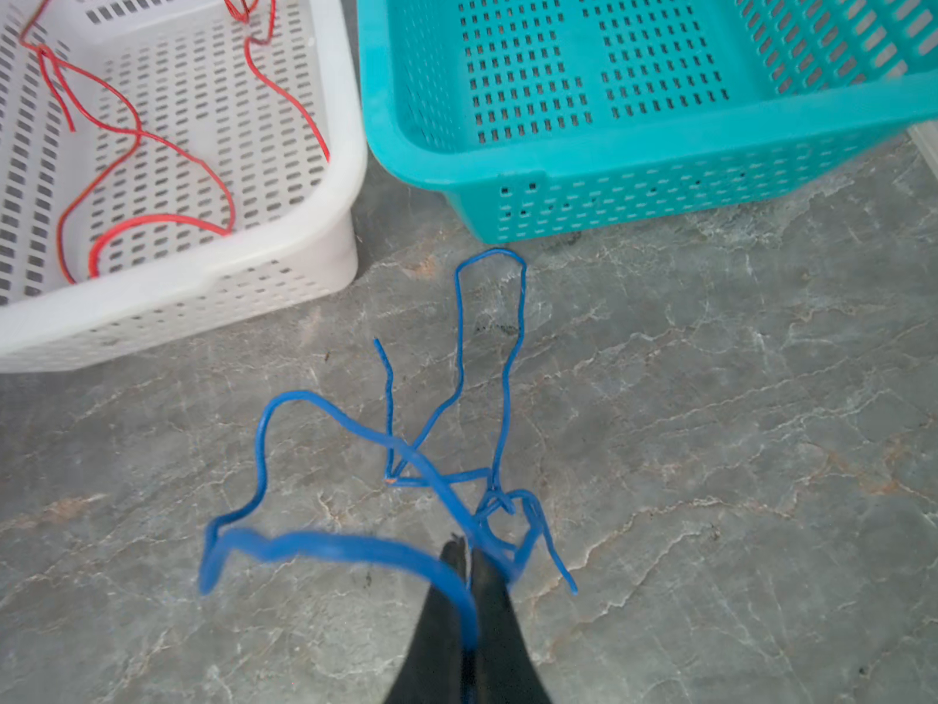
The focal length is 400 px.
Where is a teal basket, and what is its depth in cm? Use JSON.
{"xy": [573, 113], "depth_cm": 26.5}
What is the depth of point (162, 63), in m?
0.316
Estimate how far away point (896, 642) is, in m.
0.169
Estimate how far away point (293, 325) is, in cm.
24.2
